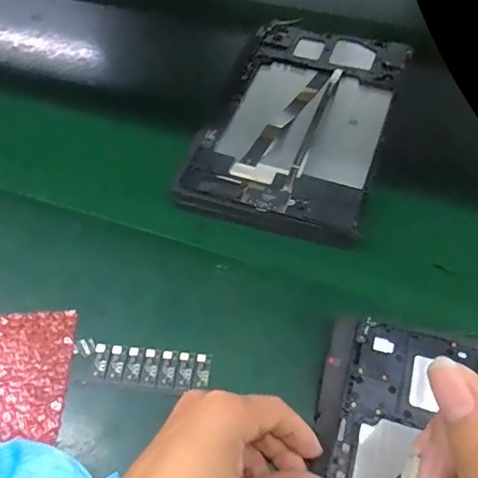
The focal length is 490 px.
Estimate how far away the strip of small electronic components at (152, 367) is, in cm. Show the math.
Endpoints: (93, 364), (209, 374)
Real span: about 8.0 cm
Span in the image = sqrt((209 - 93)^2 + (374 - 364)^2) = 116 px
Depth = focal length * real span / span in the image = 490 * 8.0 / 116 = 33.8 cm
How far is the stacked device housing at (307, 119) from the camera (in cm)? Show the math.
Endpoints: (328, 34), (265, 230)
Real span: about 19.1 cm
Span in the image = sqrt((328 - 265)^2 + (230 - 34)^2) = 206 px
Depth = focal length * real span / span in the image = 490 * 19.1 / 206 = 45.4 cm
